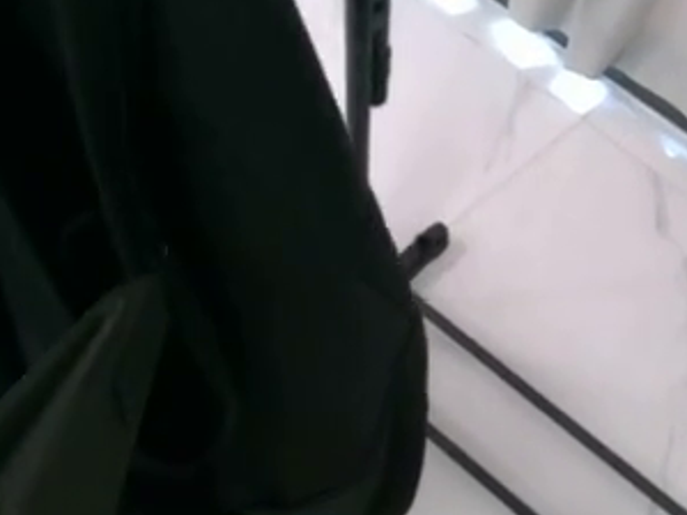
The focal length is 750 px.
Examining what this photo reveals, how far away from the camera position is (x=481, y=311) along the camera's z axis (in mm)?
1149

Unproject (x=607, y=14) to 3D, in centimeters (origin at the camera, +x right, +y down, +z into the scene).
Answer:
(46.5, -42.4, 131.0)

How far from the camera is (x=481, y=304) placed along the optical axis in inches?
45.55

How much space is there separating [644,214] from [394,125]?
0.465 m

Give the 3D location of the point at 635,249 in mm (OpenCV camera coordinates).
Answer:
(483, -13, 1209)

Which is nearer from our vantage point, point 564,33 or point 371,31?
point 371,31

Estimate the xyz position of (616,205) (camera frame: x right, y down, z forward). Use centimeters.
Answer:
(46.8, -8.8, 125.7)

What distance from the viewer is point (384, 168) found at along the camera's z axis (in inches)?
51.47

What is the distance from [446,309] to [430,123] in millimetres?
387

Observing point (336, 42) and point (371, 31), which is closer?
point (371, 31)

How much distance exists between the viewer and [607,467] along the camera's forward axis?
100.8 centimetres

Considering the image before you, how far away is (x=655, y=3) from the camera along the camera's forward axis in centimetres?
128.5

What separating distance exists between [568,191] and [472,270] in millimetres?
239

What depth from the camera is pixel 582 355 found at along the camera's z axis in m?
1.105

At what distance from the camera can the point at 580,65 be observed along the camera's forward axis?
1382mm

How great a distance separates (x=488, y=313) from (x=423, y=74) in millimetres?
520

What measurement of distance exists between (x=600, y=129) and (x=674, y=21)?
215 mm

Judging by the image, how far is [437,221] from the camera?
1.243m

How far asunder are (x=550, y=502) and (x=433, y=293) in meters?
0.362

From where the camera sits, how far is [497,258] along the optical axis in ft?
3.947
